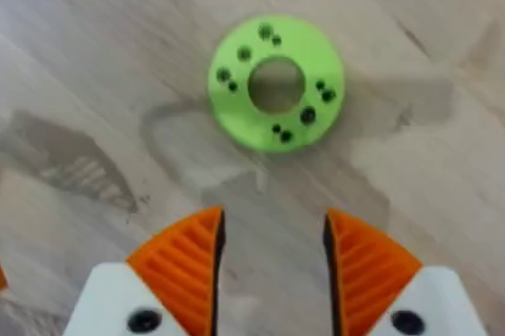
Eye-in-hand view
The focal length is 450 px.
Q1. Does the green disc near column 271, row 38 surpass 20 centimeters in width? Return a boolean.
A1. False

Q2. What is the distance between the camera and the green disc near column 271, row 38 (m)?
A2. Roughly 0.280 meters.

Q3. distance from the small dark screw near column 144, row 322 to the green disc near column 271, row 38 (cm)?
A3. 20.3 centimeters

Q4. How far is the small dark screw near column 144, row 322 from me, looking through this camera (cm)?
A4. Somewhere near 13.9 centimeters.

